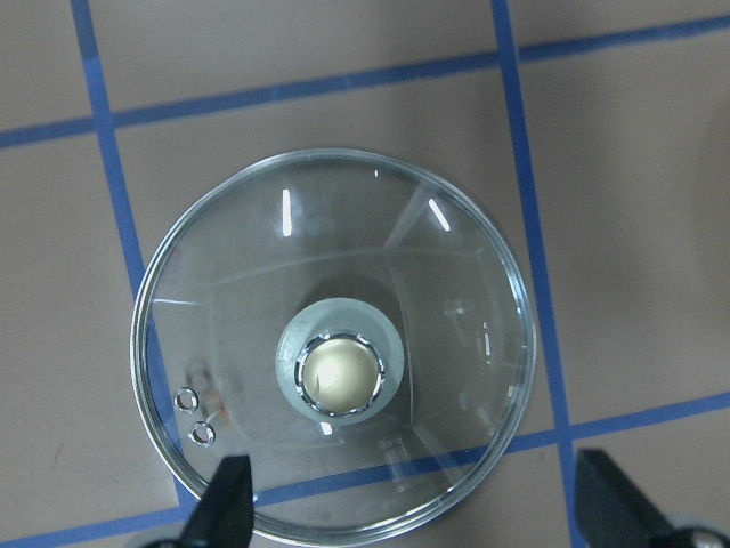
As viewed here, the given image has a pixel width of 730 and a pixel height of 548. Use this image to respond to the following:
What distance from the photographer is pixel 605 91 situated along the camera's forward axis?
0.318 m

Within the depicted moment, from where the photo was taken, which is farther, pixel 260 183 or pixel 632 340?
pixel 632 340

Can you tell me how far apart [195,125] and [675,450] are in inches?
14.20

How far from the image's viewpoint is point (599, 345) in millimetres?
331

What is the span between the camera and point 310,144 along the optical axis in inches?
12.14

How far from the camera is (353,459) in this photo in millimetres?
326

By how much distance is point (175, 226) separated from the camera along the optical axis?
0.301 meters

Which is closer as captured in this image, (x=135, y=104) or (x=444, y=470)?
(x=135, y=104)

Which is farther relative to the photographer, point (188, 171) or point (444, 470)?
point (444, 470)

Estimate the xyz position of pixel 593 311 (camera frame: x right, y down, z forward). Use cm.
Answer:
(13.9, 2.4, 32.9)

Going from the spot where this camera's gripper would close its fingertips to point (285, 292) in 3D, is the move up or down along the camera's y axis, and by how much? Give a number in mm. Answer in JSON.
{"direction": "up", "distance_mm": 47}

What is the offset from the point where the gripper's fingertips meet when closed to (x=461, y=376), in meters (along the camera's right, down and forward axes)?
(0.045, 0.005, 0.166)

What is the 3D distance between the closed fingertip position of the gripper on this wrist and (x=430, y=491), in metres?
0.189

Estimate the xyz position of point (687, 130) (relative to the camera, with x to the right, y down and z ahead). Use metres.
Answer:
(0.195, -0.088, 0.324)

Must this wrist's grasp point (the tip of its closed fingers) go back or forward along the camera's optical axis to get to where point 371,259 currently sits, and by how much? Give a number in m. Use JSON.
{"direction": "forward", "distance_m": 0.156}

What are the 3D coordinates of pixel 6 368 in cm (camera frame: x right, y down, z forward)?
(-21.2, 5.5, 30.6)

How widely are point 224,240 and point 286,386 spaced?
0.316 feet

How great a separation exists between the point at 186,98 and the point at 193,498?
0.779 ft

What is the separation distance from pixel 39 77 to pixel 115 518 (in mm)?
262

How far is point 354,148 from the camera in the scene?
310mm

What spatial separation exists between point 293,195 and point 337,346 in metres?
0.102

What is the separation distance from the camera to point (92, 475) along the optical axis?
1.034 ft

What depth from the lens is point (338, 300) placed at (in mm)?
291

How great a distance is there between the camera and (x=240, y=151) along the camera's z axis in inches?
12.04

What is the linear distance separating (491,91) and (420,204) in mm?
79
